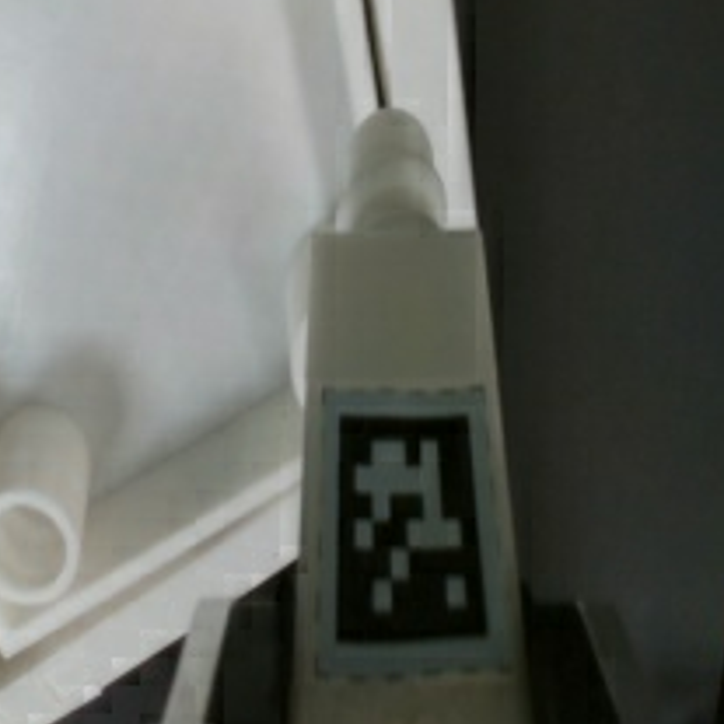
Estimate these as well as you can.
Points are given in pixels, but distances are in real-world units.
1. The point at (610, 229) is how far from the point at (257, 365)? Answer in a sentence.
It comes to 5.8 inches.
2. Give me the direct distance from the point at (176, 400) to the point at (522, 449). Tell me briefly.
Just about 6.3 inches.
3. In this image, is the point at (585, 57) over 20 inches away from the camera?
No
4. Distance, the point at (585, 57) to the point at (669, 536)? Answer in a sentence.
They're about 7.7 inches apart.
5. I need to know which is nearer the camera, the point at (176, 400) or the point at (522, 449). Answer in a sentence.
I'd say the point at (176, 400).
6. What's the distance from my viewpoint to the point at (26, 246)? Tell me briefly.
Close to 7.1 inches.
